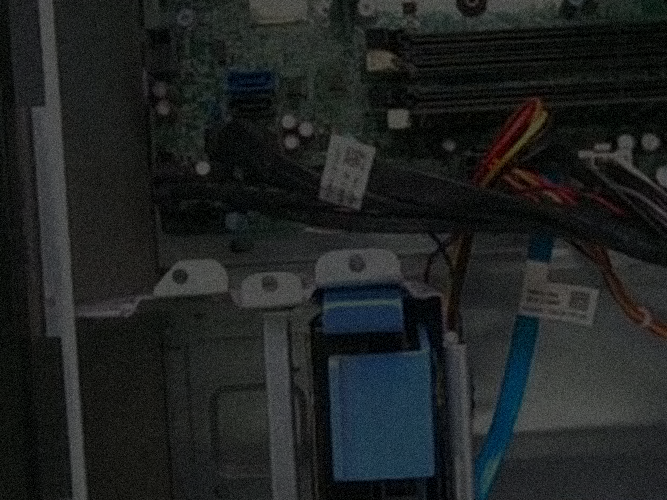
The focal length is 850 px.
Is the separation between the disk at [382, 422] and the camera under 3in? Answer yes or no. no
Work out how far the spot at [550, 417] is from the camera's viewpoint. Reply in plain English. Its depth is about 12.7in.
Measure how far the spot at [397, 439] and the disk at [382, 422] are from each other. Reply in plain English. 0.2in or so.
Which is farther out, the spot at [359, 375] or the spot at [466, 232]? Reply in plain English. The spot at [466, 232] is the farther one.
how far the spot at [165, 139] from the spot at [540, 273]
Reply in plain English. Best guess: 5.6in.
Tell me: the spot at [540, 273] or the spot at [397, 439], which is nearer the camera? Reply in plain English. The nearer one is the spot at [397, 439].
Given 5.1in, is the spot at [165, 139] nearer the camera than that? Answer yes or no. no
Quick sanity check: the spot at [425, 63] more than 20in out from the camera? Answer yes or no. no
